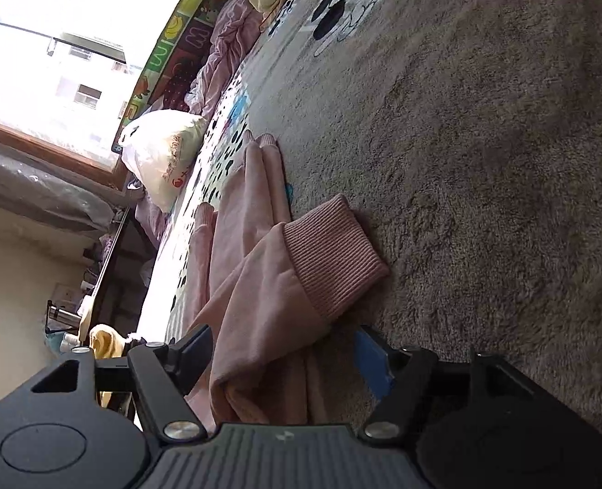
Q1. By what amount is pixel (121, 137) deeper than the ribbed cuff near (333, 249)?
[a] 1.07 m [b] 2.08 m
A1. a

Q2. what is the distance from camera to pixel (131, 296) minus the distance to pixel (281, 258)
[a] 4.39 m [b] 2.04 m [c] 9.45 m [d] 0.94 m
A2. b

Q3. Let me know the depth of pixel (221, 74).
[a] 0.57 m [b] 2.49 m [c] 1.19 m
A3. c

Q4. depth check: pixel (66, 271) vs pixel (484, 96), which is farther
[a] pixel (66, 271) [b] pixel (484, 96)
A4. a

